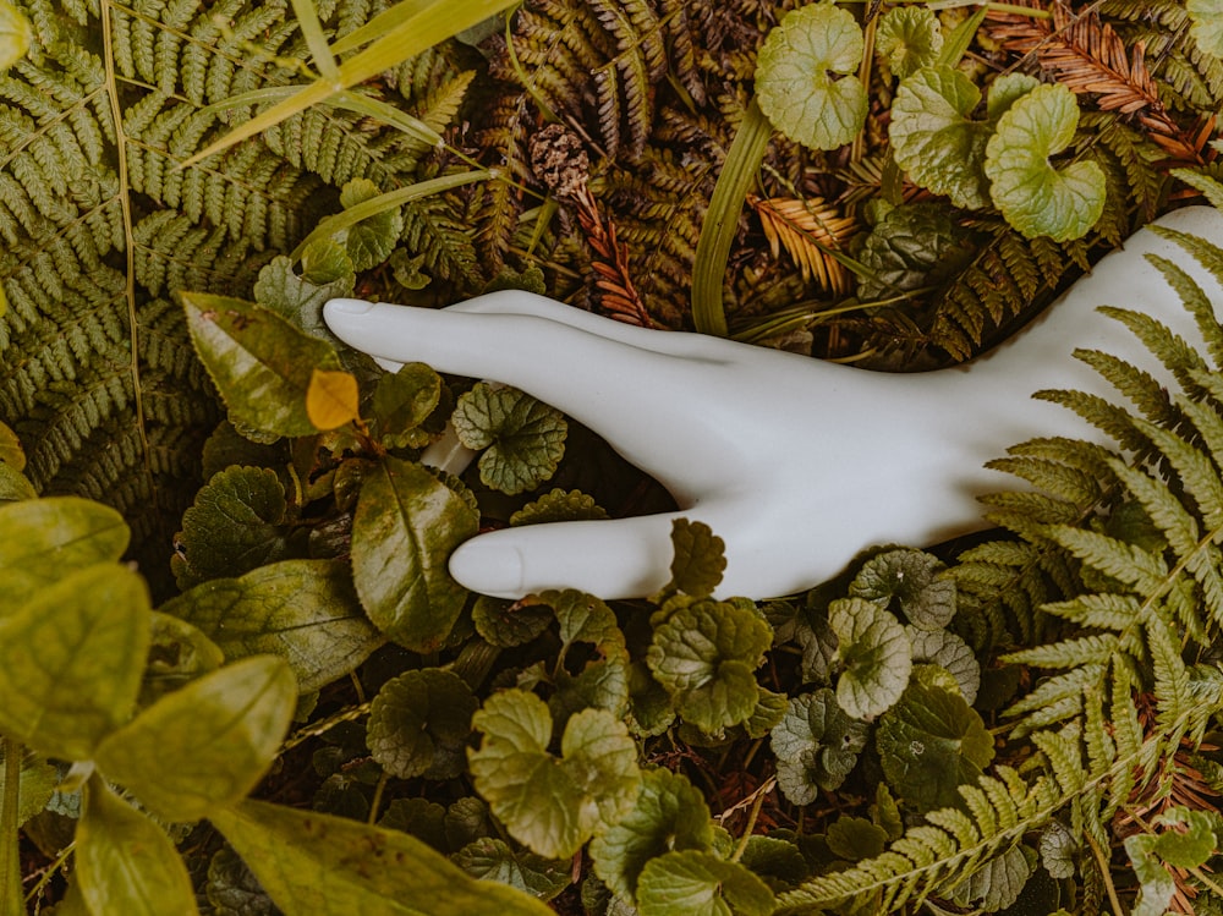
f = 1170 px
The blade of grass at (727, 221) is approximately 0.8 centimeters in width.
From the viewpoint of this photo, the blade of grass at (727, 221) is 29.0 centimeters away.
